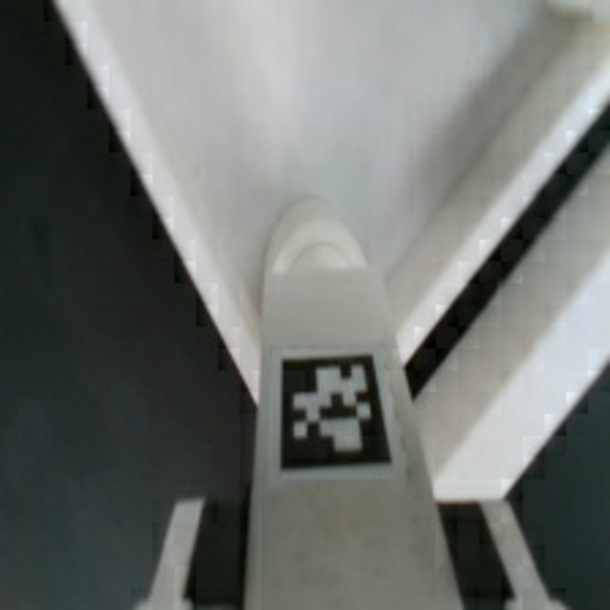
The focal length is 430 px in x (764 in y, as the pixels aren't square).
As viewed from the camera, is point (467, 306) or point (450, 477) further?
point (467, 306)

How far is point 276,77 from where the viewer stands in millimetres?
145

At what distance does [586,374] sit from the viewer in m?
0.15

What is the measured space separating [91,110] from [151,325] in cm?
4.4

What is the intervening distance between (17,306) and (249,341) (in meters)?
0.08

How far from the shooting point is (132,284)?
15.1 centimetres

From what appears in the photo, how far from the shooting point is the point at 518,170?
142 mm

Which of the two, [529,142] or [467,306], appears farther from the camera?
[467,306]

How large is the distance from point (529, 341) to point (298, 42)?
0.10 meters

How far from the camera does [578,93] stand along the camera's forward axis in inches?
5.58

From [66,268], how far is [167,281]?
0.03 metres

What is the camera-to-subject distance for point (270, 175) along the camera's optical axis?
15.0 cm

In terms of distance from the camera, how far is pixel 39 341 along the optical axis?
0.15 metres

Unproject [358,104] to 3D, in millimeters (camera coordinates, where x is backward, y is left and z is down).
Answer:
(-150, -17, -38)

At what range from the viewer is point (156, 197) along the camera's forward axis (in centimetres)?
12.1

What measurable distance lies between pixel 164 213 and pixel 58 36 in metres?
0.05

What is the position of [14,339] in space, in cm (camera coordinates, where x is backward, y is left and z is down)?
(-14.8, 10.1, 0.8)

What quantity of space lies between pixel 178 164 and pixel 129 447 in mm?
65

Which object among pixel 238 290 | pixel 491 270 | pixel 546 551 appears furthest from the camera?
pixel 546 551

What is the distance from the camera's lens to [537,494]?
18.8 cm

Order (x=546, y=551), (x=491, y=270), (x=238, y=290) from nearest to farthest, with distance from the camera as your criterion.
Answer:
(x=238, y=290), (x=491, y=270), (x=546, y=551)

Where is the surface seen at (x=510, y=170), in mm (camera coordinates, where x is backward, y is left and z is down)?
(-145, -68, -25)

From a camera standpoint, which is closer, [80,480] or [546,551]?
[80,480]
